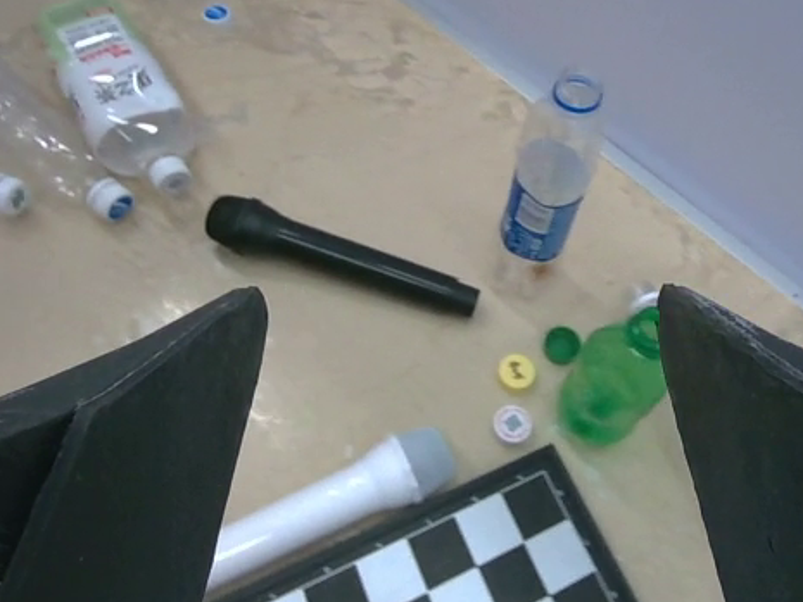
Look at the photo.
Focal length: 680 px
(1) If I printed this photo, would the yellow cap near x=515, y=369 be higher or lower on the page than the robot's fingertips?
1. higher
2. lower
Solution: 2
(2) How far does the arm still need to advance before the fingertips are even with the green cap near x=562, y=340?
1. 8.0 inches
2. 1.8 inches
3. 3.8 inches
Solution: 1
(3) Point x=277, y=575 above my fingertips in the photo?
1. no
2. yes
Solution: 1
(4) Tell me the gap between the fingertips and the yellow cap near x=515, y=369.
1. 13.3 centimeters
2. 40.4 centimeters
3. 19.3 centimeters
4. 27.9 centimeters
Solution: 2
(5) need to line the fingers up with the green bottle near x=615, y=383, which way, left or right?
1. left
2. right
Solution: 2
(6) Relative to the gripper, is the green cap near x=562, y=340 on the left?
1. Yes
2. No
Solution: 2
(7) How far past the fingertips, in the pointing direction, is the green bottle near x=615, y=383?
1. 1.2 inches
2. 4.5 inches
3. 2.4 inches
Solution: 2
